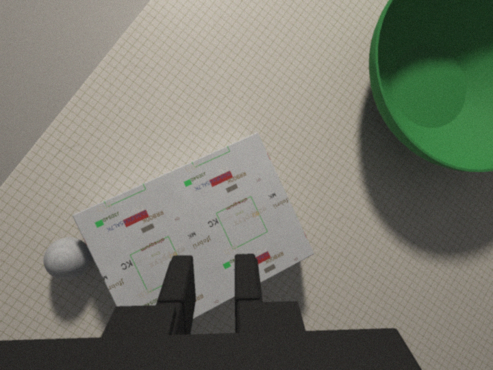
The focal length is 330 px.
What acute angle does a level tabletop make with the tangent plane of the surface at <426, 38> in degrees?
30°.
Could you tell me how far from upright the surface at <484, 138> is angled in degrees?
48°.
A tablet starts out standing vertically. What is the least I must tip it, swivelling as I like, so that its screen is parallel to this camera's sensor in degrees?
80°.
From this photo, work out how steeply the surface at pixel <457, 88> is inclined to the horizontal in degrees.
0°.
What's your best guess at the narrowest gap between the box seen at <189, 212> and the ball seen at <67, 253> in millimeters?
9 millimeters.
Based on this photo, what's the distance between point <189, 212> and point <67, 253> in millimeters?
124 millimeters.
